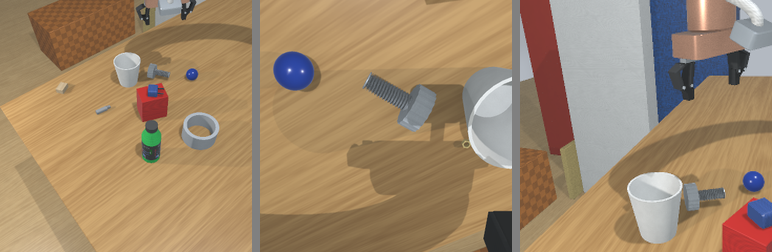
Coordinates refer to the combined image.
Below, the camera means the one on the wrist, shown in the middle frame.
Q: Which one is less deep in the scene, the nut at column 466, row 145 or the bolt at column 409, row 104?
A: bolt
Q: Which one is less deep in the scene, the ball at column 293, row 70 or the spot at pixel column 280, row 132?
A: ball at column 293, row 70
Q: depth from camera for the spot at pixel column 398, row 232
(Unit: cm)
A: 40
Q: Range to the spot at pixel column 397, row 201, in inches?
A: 15
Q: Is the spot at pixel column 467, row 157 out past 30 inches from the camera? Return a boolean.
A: false
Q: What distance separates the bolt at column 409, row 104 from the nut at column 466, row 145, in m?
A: 0.10
